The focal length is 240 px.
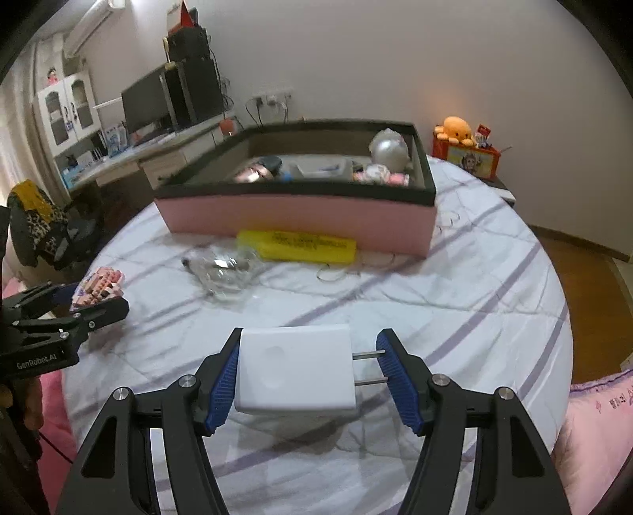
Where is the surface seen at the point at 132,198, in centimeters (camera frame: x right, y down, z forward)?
(-173.5, -69.9, 181.4)

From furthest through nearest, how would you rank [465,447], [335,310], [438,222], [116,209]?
[116,209], [438,222], [335,310], [465,447]

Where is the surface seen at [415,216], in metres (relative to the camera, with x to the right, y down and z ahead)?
(0.072, -0.038, 0.155)

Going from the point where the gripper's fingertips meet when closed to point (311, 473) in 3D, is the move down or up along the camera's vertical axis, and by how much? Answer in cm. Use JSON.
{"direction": "down", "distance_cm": 5.6}

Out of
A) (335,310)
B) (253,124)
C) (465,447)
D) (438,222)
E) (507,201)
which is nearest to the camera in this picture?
(465,447)

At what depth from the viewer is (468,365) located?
109mm

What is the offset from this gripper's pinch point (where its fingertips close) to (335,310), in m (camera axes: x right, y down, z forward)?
(0.014, -0.012, 0.021)

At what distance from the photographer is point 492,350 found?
11.0cm

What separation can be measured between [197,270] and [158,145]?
1.003 metres

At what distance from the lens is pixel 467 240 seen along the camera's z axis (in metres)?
0.180

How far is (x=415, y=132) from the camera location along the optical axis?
261 millimetres

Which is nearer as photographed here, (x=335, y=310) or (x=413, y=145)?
(x=335, y=310)

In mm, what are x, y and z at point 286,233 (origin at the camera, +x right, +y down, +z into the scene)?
(-20, -30, 195)

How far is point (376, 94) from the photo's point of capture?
93.5 centimetres

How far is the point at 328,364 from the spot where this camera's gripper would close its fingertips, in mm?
40

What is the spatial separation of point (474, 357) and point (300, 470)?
110 mm

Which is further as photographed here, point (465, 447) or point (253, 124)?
point (253, 124)

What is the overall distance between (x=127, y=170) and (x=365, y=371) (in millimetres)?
1384

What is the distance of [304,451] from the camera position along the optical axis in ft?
0.302

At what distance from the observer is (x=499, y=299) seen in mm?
134

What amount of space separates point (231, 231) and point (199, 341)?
0.112 metres

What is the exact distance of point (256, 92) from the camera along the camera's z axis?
40.71 inches

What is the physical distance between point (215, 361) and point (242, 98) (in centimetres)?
144.4

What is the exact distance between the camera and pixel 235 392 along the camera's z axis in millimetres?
85

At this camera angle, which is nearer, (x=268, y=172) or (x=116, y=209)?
(x=268, y=172)

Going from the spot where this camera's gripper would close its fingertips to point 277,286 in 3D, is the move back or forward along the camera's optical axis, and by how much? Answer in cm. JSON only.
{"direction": "forward", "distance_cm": 4.2}

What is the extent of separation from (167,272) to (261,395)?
6.59 inches
